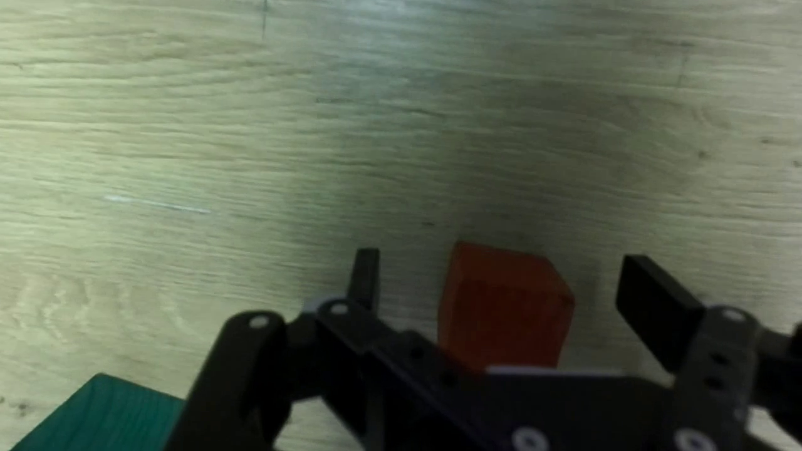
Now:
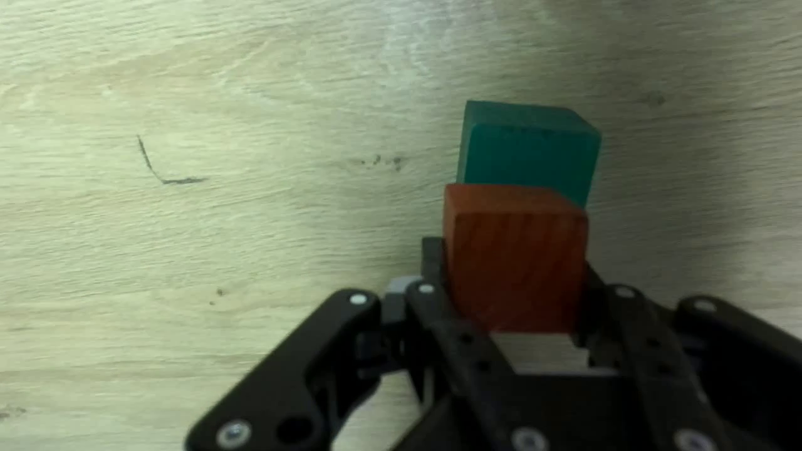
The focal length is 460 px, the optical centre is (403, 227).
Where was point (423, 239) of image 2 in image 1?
moved
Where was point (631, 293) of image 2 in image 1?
on the gripper
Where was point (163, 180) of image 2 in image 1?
out of view
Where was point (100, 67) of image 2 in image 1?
out of view
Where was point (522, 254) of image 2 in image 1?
moved
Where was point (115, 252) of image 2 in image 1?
out of view
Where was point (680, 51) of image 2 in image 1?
hidden
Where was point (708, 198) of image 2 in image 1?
out of view
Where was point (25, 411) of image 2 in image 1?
out of view
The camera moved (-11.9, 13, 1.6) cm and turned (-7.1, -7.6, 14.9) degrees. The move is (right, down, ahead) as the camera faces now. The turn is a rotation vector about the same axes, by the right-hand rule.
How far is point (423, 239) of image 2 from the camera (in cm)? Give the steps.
In image 1: it moved, so can't triangulate
Depth ≈ 16.4 cm
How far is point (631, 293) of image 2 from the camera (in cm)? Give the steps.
In image 1: it moves with the camera, so can't triangulate
Depth ≈ 12.6 cm
